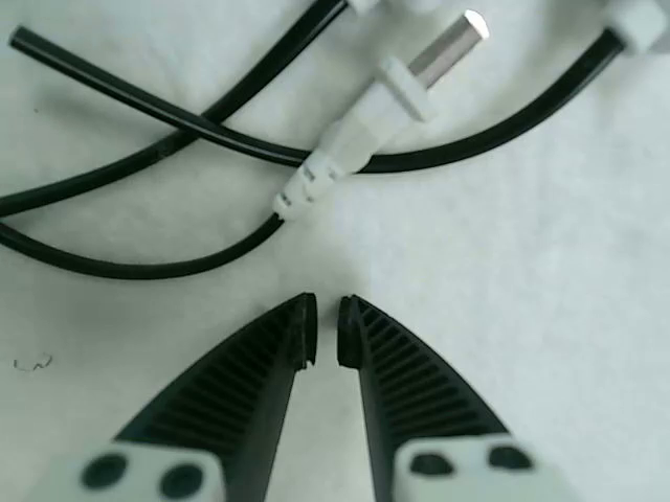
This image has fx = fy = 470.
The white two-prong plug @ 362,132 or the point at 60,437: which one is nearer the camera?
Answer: The white two-prong plug @ 362,132
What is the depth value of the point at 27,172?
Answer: About 11.0 cm
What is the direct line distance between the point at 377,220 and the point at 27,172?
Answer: About 8.2 cm
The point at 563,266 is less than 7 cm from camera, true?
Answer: No
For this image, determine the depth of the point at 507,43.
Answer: About 10.3 cm
